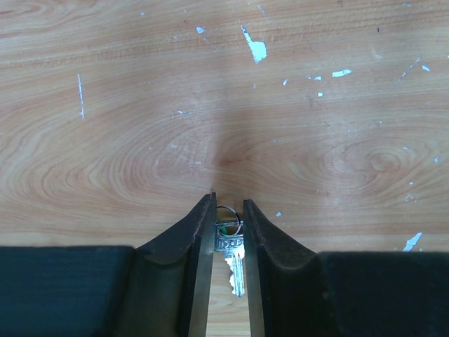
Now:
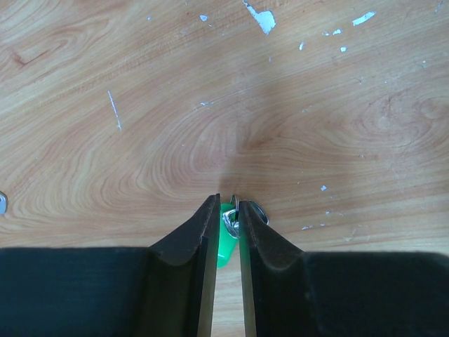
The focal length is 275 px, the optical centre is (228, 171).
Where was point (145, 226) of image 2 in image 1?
[87, 225]
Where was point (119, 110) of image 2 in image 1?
[86, 97]
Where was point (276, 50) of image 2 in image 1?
[262, 80]
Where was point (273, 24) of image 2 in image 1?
[265, 56]
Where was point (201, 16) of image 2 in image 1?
[198, 28]
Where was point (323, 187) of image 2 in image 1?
[278, 214]
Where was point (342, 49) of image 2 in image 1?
[319, 94]
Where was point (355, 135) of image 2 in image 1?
[315, 171]
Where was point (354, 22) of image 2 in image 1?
[333, 74]
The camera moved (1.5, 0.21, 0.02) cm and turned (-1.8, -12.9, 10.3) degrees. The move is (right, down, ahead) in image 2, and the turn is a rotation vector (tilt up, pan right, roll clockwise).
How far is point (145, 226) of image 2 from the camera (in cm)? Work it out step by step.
In image 1: (87, 225)
Lens distortion: small
Without the rotation = (87, 225) rotated by (1.8, 12.9, -10.3) degrees = (168, 229)
Disparity in x = 168 - 145 = 23 px
Pixels from centre = 168 - 228 = -60 px
Depth = (focal length · move right - pixels from centre · move ahead) / disparity = (275 · 1.5 - (-60) · 0.02) / 23 = (412.5 - (-1.2)) / 23 = 413.7 / 23 = 18.0 cm
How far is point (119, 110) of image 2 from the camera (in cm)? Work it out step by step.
In image 1: (86, 97)
Lens distortion: small
Without the rotation = (86, 97) rotated by (1.8, 12.9, -10.3) degrees = (146, 114)
Disparity in x = 146 - 119 = 27 px
Pixels from centre = 146 - 228 = -82 px
Depth = (focal length · move right - pixels from centre · move ahead) / disparity = (275 · 1.5 - (-82) · 0.02) / 27 = (412.5 - (-1.64)) / 27 = 414.14 / 27 = 15.3 cm
